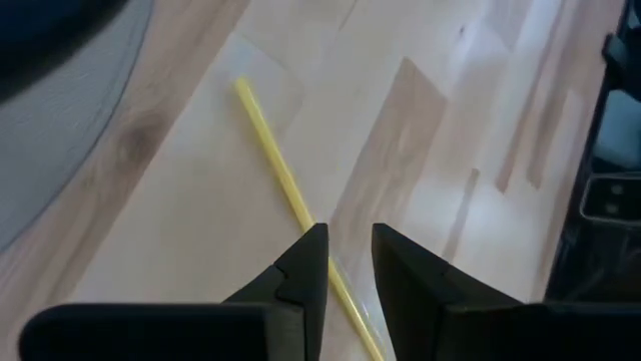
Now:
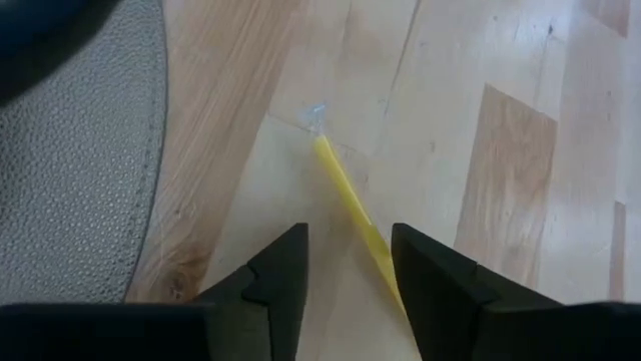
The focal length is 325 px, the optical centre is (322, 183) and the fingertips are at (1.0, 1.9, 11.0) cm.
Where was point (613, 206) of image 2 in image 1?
[471, 171]
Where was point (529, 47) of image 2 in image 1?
[444, 37]
